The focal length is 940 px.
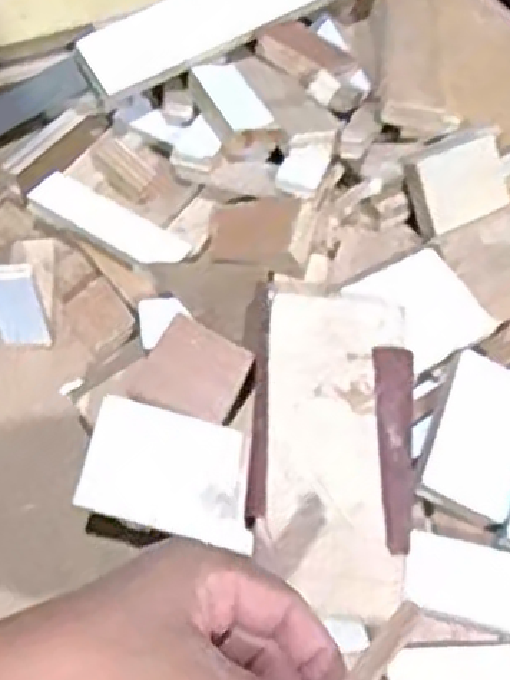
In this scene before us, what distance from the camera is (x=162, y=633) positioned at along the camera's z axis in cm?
33.4

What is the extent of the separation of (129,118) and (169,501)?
26.5 cm

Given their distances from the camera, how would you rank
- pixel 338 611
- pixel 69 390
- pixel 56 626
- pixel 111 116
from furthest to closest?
pixel 111 116 → pixel 69 390 → pixel 338 611 → pixel 56 626

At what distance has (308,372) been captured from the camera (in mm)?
479

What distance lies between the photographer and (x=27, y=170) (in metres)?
0.570

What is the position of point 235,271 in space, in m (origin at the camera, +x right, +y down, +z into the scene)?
(-0.011, -0.039, 0.530)

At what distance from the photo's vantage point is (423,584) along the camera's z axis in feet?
1.534

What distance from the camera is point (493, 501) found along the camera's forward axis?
18.79 inches

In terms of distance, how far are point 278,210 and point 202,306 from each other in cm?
7.2

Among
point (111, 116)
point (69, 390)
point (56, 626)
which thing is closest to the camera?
point (56, 626)

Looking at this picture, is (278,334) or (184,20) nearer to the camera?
(278,334)

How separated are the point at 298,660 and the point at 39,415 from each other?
9.02 inches

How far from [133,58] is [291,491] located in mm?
291

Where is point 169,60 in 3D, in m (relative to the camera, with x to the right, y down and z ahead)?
(-0.055, -0.178, 0.582)

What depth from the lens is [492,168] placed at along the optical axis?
1.863 feet

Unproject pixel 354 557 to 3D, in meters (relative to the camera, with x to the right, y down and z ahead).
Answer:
(0.045, 0.098, 0.450)

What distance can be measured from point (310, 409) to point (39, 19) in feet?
1.107

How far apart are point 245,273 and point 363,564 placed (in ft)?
0.552

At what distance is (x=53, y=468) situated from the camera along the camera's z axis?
1.711 feet

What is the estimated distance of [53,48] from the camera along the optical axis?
599 millimetres

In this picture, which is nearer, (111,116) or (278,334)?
(278,334)

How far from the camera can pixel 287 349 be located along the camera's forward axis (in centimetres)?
48.1
